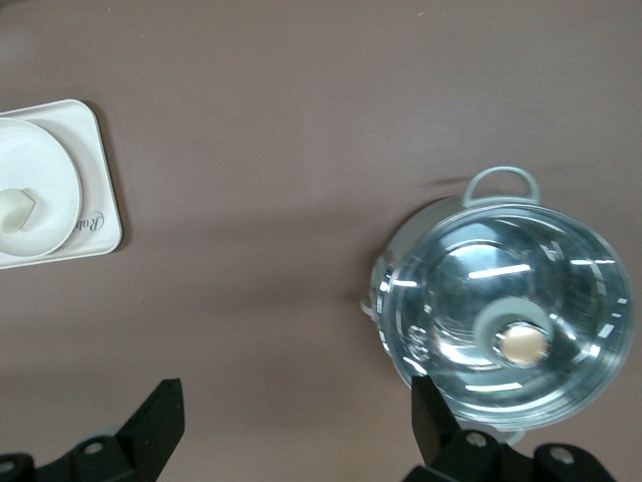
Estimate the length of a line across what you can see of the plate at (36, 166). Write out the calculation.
Real size ≈ 18.8 cm
Edge pixels: (40, 128), (40, 255)
Size in the image = 255 − 128 = 127 px
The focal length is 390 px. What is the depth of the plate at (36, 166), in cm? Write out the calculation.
Depth = focal length × real size / size in the image = 390 × 18.8 / 127 = 57.7 cm
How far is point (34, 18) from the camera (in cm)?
52.8
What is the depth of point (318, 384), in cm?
56.7
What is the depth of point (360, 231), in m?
0.523
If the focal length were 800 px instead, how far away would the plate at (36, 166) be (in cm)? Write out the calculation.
Depth = focal length × real size / size in the image = 800 × 18.8 / 127 = 118.4 cm
